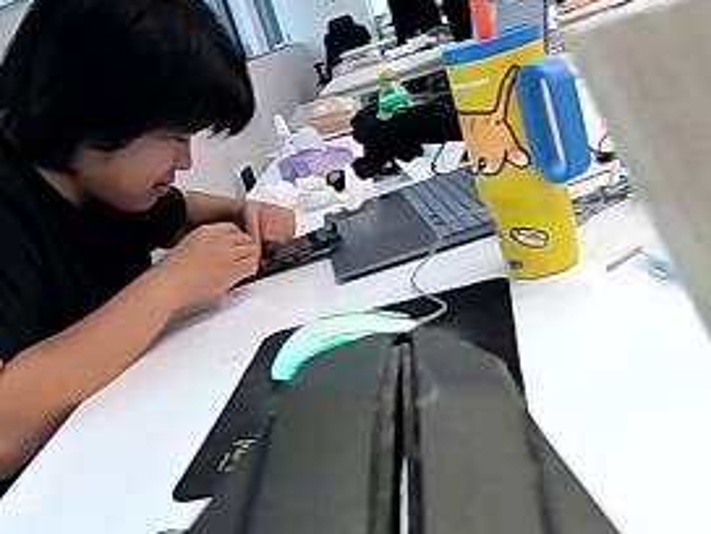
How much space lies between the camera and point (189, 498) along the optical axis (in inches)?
20.40

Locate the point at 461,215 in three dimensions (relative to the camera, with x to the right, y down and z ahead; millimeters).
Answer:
(127, -60, 937)

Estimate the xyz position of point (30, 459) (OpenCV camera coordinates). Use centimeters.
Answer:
(-29.8, 17.7, 73.5)

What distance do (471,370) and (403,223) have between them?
2.968 ft

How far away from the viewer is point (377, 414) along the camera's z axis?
0.257 feet

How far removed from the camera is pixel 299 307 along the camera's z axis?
2.721 feet

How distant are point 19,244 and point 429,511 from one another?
83.6 cm

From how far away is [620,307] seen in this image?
1.928ft

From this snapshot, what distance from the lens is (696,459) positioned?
38.9 centimetres

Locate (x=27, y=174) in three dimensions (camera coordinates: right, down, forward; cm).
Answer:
(-35.6, -10.0, 88.6)

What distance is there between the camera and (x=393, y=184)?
48.03 inches

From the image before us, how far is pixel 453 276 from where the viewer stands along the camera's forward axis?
2.524ft

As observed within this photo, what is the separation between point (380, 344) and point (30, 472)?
62.2 centimetres

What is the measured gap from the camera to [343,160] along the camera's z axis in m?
1.352

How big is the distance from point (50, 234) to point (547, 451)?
0.871 meters

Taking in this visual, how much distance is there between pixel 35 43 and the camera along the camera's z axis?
0.899 m
